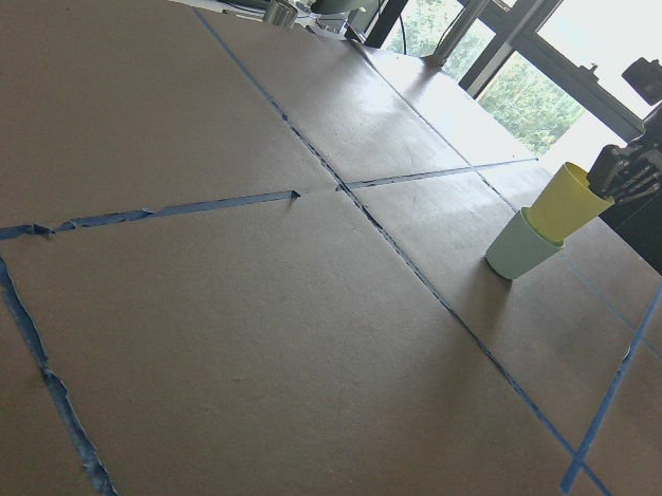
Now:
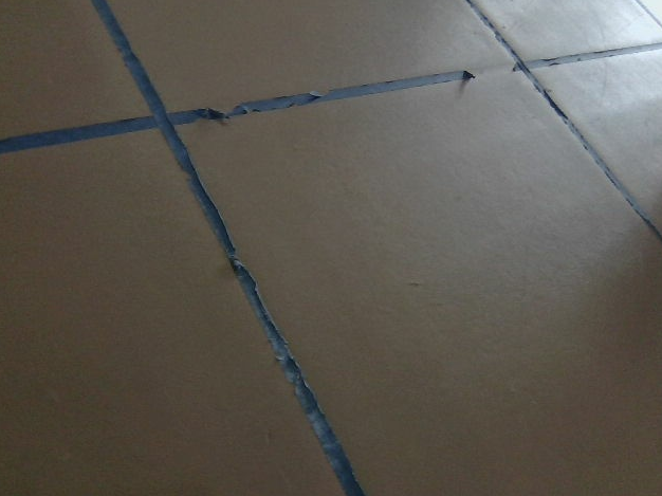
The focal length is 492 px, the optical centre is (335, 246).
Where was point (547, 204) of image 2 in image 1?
[364, 301]
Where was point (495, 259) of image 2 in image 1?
[316, 351]
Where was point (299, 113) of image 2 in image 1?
[130, 228]
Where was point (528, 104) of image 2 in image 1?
[349, 217]
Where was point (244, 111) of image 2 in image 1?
[73, 227]
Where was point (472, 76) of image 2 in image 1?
[298, 195]
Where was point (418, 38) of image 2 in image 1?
[250, 163]
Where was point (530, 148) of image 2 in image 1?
[350, 254]
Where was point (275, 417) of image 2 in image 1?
out of view
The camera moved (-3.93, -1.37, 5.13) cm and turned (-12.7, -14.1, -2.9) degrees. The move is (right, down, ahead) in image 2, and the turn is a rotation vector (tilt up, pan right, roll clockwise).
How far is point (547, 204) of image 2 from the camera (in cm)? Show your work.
Same point in image 1: (364, 301)
Lens distortion: small
Without the rotation = (364, 301) rotated by (12.7, 14.1, 2.9) degrees = (490, 196)
Disparity in x = 490 - 547 = -57 px
Pixels from centre = 490 - 335 = 155 px
Depth = (focal length * move right - pixels from centre * move ahead) / disparity = (492 * (-3.93) - 155 * 5.13) / (-57) = (-1933.56 - 795.15) / (-57) = -2728.71 / (-57) = 47.9 cm
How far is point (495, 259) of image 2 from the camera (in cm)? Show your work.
Same point in image 1: (316, 351)
Lens distortion: small
Without the rotation = (316, 351) rotated by (12.7, 14.1, 2.9) degrees = (436, 243)
Disparity in x = 436 - 495 = -59 px
Pixels from centre = 436 - 335 = 101 px
Depth = (focal length * move right - pixels from centre * move ahead) / disparity = (492 * (-3.93) - 101 * 5.13) / (-59) = (-1933.56 - 518.13) / (-59) = -2451.69 / (-59) = 41.6 cm
